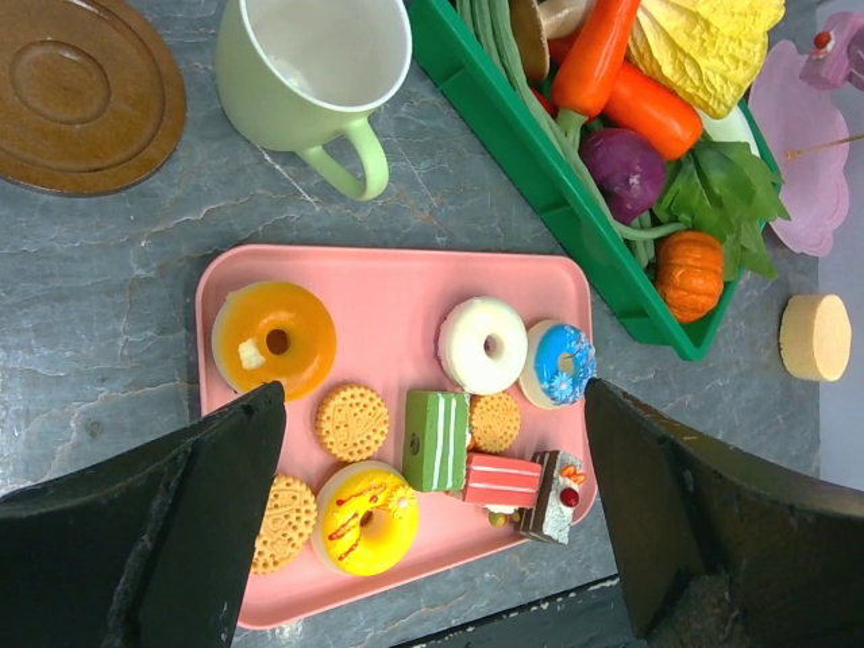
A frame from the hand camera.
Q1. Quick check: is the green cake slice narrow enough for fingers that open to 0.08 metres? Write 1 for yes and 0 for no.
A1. 1

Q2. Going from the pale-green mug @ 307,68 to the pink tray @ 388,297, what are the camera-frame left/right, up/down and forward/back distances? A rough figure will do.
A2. right by 0.04 metres, down by 0.13 metres and forward by 0.05 metres

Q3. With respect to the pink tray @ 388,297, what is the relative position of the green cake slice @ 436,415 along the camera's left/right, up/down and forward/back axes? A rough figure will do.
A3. right by 0.03 metres, down by 0.08 metres and back by 0.01 metres

